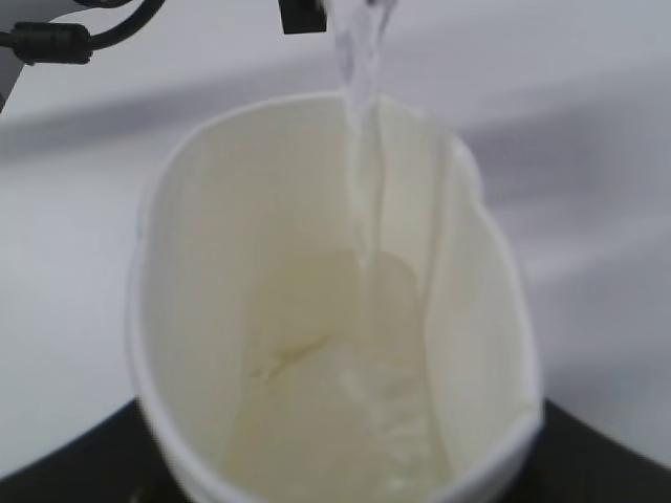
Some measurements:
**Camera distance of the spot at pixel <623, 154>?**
32.8 cm

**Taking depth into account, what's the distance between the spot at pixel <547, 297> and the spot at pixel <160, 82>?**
38.6 cm

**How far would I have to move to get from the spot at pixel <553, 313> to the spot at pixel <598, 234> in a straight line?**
6.2 cm

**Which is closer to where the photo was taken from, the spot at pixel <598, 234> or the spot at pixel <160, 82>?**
The spot at pixel <598, 234>

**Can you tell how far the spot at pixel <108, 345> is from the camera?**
27.6 cm

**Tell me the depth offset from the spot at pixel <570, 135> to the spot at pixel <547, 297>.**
-8.6 cm

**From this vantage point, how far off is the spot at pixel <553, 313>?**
25.4 cm

